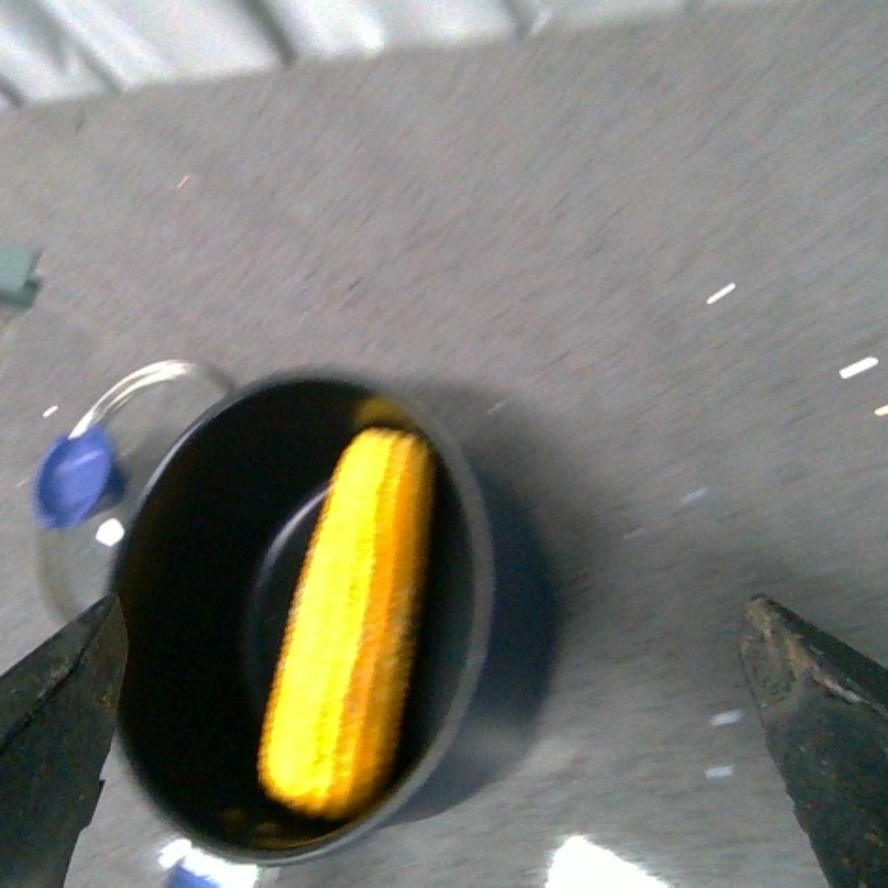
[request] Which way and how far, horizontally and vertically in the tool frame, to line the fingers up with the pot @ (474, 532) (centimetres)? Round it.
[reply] 3 cm to the right, then 7 cm down
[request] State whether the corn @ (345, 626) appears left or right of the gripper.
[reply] left
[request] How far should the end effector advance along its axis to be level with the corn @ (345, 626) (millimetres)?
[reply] around 136 mm
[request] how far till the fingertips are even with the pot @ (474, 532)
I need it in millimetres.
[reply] around 108 mm
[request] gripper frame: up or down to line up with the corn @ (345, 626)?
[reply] down
